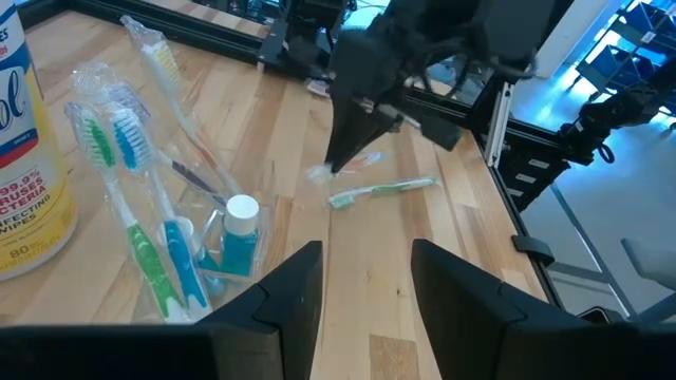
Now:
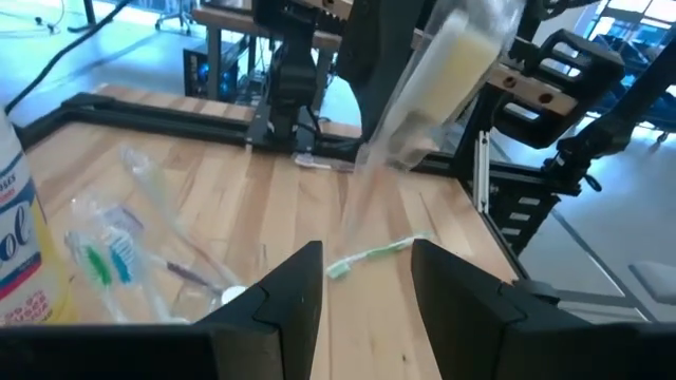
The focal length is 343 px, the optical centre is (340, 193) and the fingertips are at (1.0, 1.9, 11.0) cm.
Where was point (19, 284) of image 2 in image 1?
[15, 159]
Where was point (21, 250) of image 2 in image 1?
[16, 122]
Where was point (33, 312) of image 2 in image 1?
[29, 192]
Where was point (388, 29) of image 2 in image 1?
out of view
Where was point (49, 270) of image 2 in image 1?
[45, 153]
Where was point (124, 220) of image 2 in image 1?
[130, 100]
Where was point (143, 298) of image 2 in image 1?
[148, 186]
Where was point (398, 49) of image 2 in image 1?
out of view
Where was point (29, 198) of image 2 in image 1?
[23, 65]
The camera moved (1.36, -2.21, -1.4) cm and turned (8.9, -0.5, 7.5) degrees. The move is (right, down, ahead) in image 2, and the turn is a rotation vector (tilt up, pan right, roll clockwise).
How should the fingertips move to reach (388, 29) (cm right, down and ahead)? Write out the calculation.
Same point in image 1: out of view, so can't triangulate
Estimated depth: about 14.9 cm
Right of the camera = (x - centre x) * depth / focal length = (388 - 340) * 14.9 / 343 = 2.1 cm
Down from the camera = (y - centre y) * depth / focal length = (29 - 193) * 14.9 / 343 = -7.1 cm
Offset = (right, down, depth) - fingertips = (2.1, -7.1, 14.9) - (1.0, 1.9, 11.0) = (1.1, -9.0, 3.9) cm
Between the fingers? no
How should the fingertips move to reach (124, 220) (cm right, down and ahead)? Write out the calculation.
Same point in image 1: (130, 100)
Lens distortion: small
With the camera's turn undone = (130, 100) rotated by (-8.9, 0.5, -7.5) degrees = (132, 182)
Disparity in y = 182 - 220 = -38 px
Pixels from centre = 182 - 193 = -11 px
Depth = (focal length * move down - pixels from centre * move ahead) / disparity = (343 * (-2.21) - (-11) * (-1.4)) / (-38) = (-758.03 - 15.4) / (-38) = -773.43 / (-38) = 20.4 cm
Right of the camera = (x - centre x) * depth / focal length = (124 - 340) * 20.4 / 343 = -12.8 cm
Down from the camera = (y - centre y) * depth / focal length = (220 - 193) * 20.4 / 343 = 1.6 cm
Offset = (right, down, depth) - fingertips = (-12.8, 1.6, 20.4) - (1.0, 1.9, 11.0) = (-13.8, -0.3, 9.4) cm
Between the fingers? no
